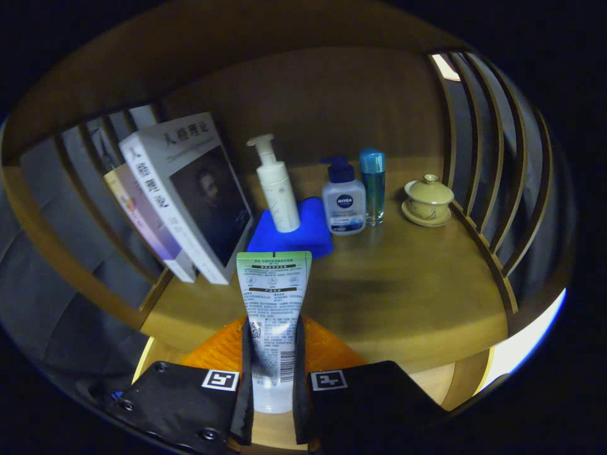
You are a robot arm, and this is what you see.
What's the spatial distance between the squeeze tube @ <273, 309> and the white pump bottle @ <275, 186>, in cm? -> They're about 21.7 centimeters apart.
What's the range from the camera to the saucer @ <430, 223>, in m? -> 0.286 meters or so.
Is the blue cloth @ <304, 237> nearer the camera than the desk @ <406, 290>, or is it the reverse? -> The desk.
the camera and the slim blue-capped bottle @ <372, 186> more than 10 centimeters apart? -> Yep
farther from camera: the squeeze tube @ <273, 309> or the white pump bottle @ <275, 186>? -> The white pump bottle.
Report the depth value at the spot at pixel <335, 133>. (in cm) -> Approximately 32.0 centimeters.
